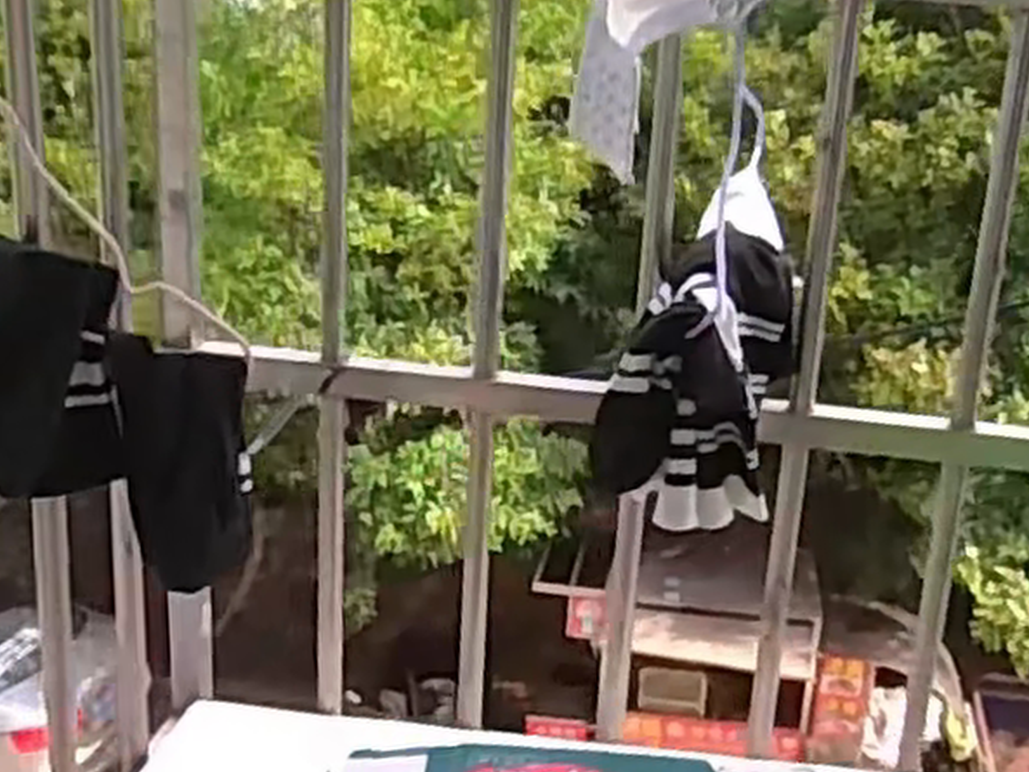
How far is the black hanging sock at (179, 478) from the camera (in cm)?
71.9
